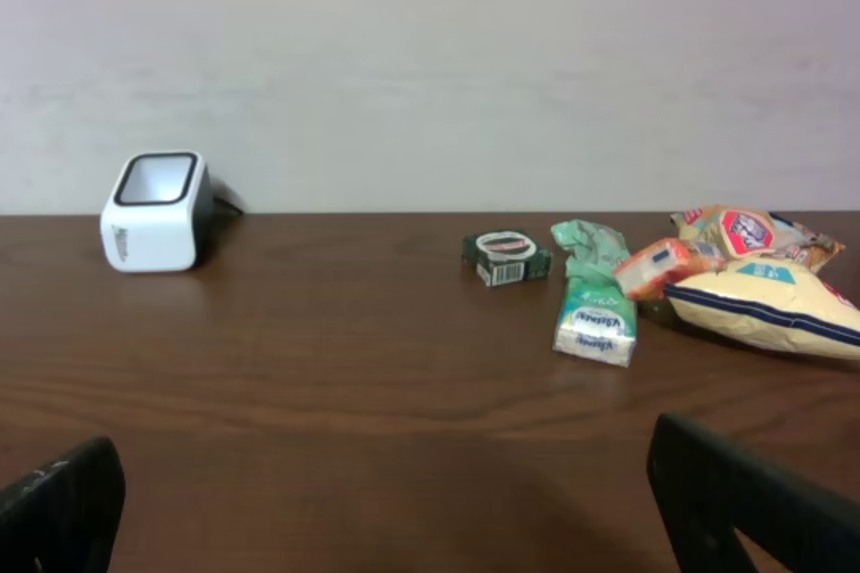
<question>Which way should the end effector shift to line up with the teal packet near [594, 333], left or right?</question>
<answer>Right, judging by the image.</answer>
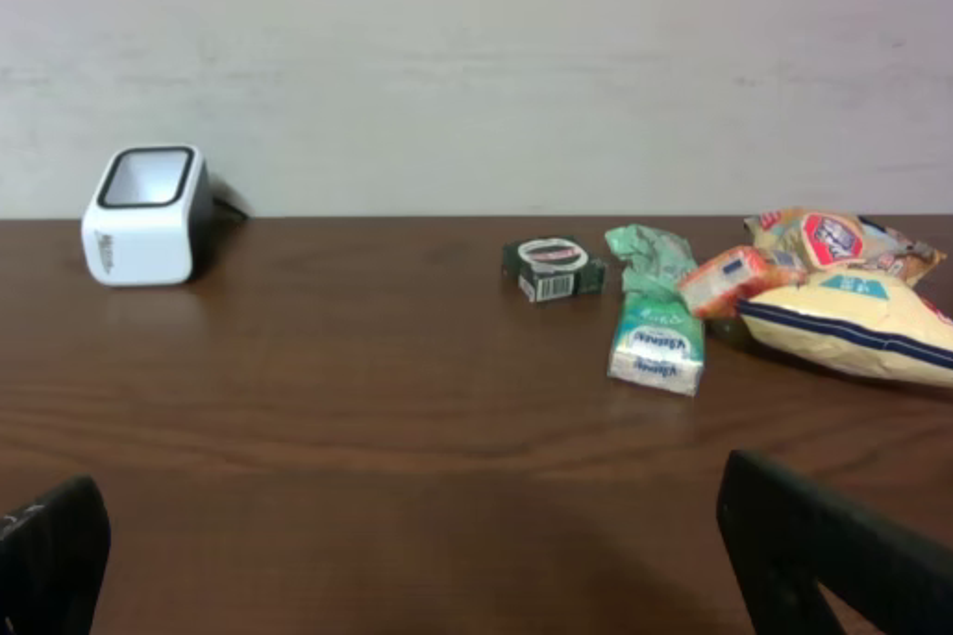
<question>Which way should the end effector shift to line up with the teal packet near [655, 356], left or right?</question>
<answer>Right, judging by the image.</answer>
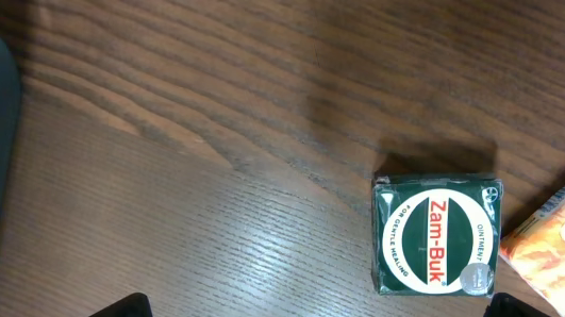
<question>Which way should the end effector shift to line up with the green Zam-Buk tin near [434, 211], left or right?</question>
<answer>Right, judging by the image.</answer>
